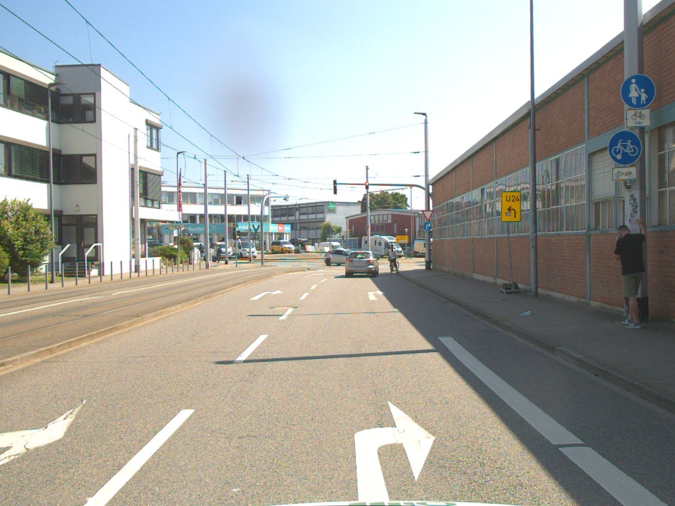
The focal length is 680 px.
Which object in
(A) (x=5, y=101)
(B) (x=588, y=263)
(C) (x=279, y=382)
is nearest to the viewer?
(C) (x=279, y=382)

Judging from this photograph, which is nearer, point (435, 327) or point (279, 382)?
point (279, 382)

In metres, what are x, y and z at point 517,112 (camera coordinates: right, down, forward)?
(5.76, -4.29, 21.59)

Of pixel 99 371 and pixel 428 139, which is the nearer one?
pixel 99 371

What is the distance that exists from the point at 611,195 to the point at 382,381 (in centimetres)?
865

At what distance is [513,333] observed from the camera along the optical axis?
1254 centimetres

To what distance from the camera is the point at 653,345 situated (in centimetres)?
935

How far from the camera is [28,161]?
1639 inches

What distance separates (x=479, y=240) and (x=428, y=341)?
60.4 ft

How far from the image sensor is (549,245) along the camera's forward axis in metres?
18.9

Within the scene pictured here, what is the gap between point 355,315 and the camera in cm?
1636

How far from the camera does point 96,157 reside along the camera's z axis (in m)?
41.1

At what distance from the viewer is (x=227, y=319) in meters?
15.5

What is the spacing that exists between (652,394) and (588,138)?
9780mm

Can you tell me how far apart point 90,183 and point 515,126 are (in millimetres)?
33041

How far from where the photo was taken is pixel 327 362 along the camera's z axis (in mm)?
9504

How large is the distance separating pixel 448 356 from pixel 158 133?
1865 inches

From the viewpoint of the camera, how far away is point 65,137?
135ft

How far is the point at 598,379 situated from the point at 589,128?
898 cm

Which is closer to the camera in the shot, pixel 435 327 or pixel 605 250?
pixel 435 327

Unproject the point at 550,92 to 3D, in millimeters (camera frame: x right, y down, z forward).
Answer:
(5684, -4101, 17963)

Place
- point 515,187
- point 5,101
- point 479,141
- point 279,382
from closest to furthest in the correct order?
point 279,382, point 515,187, point 479,141, point 5,101

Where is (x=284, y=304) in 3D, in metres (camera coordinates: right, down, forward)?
(-1.52, 1.42, 19.88)
